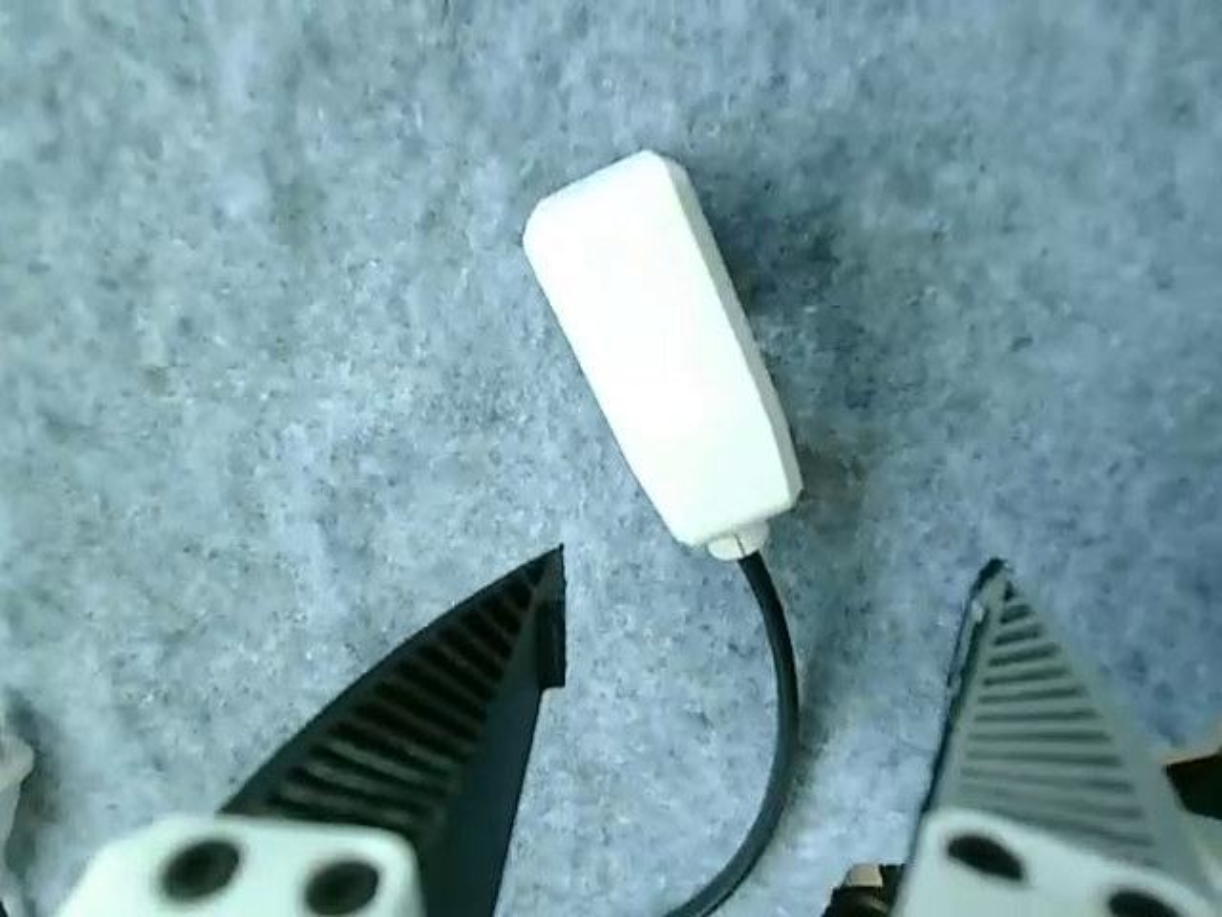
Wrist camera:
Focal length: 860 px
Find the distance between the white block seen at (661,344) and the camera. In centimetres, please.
Somewhere near 10.7 cm.
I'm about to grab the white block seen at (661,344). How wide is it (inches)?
Best guess: 0.8 in.
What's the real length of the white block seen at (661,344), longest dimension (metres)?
Estimated 0.056 m.
